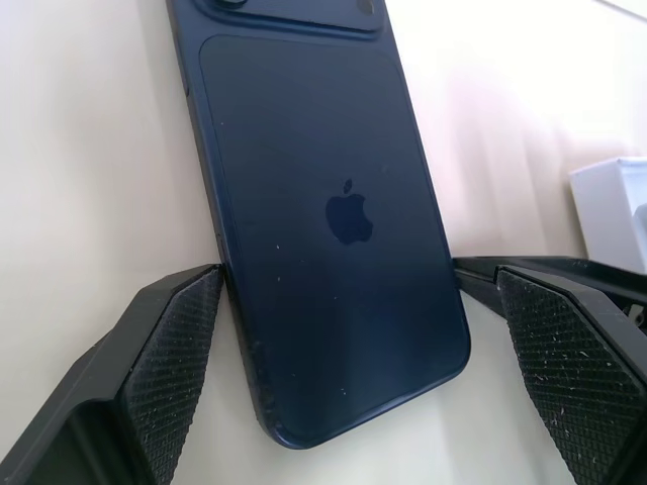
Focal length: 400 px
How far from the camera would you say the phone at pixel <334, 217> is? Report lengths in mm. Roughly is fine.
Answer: Depth: 108 mm.
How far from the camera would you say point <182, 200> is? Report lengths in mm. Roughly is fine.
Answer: Depth: 103 mm.
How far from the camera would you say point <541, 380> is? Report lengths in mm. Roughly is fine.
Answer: Depth: 81 mm.
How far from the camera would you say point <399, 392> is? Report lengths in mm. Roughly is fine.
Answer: Depth: 112 mm.
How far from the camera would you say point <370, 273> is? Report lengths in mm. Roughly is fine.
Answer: Depth: 109 mm.
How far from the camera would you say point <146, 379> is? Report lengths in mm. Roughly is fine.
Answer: Depth: 61 mm.
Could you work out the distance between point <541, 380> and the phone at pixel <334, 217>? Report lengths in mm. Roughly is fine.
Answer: About 61 mm apart.
